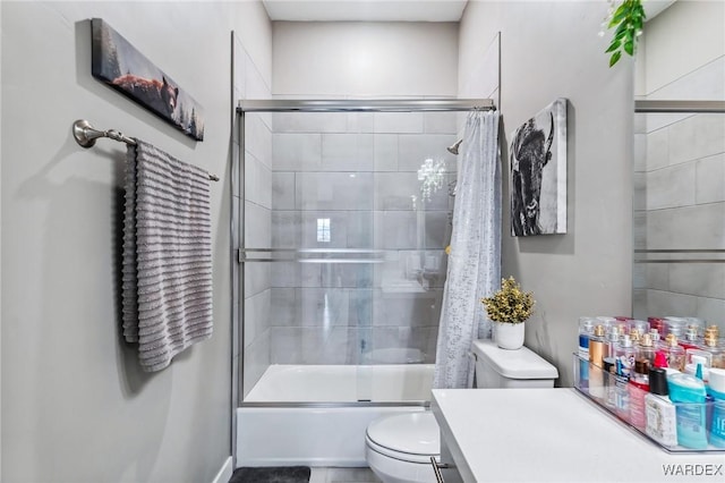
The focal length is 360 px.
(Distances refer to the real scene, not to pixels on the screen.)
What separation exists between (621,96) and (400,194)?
133 cm

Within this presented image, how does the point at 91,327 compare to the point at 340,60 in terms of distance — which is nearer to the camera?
the point at 91,327

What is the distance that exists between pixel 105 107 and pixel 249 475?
73.6 inches

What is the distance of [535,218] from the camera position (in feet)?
4.73

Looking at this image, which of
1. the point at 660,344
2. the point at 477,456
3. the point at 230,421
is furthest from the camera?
the point at 230,421

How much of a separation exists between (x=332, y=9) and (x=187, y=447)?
2.74 m

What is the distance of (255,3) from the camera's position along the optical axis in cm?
232

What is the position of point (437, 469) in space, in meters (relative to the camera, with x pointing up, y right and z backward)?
(-0.59, 0.20, -0.94)

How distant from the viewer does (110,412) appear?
3.24 feet

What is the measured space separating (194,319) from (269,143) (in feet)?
4.22

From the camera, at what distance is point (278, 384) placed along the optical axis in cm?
231

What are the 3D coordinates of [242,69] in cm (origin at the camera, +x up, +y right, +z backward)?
(100, -69, -211)

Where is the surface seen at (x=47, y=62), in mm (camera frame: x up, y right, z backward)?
(379, -669, -770)

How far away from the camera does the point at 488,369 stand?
4.79 ft

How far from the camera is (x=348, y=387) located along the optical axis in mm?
2240

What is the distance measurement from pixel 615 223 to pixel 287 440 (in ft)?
6.20

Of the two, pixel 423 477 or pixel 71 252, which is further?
pixel 423 477

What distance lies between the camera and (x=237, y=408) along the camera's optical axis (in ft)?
6.62

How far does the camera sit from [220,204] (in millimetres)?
1811

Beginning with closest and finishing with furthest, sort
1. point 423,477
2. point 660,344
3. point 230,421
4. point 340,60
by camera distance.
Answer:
point 660,344, point 423,477, point 230,421, point 340,60

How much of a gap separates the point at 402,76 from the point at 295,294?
1791mm

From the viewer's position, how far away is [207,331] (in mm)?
1366

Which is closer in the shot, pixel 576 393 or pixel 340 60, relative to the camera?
pixel 576 393
